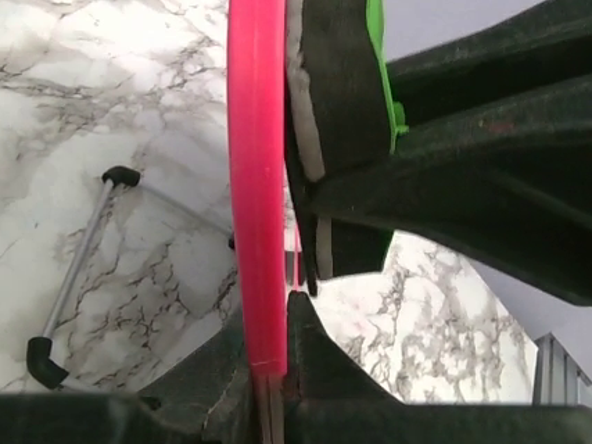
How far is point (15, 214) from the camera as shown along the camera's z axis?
0.953 feet

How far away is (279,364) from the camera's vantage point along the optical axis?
90 mm

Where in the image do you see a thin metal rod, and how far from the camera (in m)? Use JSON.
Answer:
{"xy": [74, 272], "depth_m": 0.294}

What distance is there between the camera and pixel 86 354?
27.2cm

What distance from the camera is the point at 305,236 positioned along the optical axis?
124mm

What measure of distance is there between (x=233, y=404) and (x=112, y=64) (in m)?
0.400

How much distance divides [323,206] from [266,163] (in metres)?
0.054

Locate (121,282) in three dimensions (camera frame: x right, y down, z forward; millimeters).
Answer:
(-100, 35, 311)

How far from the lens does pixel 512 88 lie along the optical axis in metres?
0.115

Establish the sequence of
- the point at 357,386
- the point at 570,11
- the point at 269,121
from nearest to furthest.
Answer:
the point at 269,121 < the point at 357,386 < the point at 570,11

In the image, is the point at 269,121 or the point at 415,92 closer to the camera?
the point at 269,121

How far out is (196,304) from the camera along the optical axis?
0.341 metres

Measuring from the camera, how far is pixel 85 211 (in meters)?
0.323

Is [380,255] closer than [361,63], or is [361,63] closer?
[361,63]

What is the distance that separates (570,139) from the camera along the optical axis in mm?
96

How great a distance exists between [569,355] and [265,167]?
0.795 metres

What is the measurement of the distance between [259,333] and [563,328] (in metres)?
0.747

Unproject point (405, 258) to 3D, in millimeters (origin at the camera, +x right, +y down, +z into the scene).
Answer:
(117, 39, 577)
